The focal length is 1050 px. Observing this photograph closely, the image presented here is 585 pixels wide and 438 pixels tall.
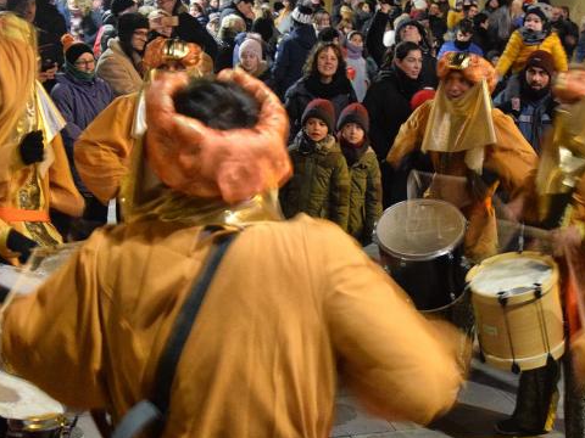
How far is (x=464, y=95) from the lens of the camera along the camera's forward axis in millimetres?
6191

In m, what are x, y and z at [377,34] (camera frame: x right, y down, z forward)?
(1.23, -2.67, 15.05)

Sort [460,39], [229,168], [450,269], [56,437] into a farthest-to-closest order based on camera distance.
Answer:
1. [460,39]
2. [450,269]
3. [56,437]
4. [229,168]

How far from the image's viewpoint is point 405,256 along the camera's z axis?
17.4 ft

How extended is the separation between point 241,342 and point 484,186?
157 inches

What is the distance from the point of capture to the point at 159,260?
237 centimetres

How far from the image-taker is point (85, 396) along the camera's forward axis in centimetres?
254

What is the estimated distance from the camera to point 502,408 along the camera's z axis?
19.7ft

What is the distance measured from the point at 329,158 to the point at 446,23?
13011mm

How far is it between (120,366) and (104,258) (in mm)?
256

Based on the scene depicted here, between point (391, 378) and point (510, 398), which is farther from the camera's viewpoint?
point (510, 398)

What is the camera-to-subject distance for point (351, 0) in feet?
72.7

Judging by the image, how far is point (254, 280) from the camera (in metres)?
2.32

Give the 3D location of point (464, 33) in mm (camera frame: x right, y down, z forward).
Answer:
(2186, -2357, 13129)

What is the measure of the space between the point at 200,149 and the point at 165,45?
3858mm

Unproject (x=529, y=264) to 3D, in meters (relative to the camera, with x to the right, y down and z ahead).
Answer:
(1.10, 0.21, 4.82)

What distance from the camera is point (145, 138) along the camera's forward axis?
2478mm

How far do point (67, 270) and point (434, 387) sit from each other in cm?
90

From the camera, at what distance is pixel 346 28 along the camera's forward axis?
49.8ft

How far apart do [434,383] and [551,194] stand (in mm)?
2786

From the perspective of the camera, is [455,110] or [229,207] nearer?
[229,207]

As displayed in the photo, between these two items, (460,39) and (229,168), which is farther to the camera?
(460,39)

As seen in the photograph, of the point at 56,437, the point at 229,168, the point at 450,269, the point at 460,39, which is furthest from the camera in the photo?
the point at 460,39
